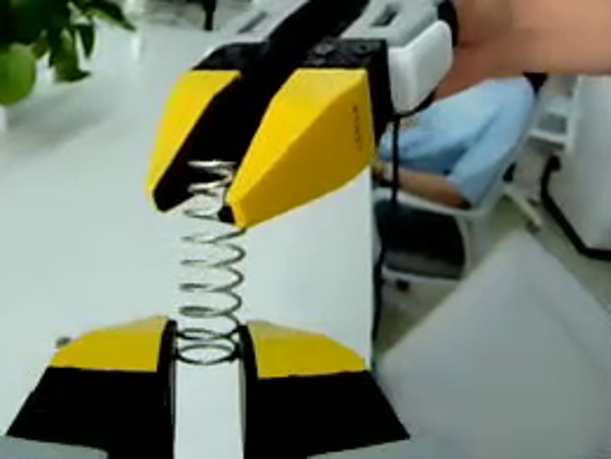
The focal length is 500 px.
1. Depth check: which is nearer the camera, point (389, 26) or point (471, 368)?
Of point (389, 26) and point (471, 368), the lower depth value goes to point (389, 26).
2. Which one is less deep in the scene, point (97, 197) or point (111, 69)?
Out of point (97, 197) and point (111, 69), closest to the camera is point (97, 197).
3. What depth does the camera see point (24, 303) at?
Point (24, 303) lies at roughly 36.0 centimeters from the camera.
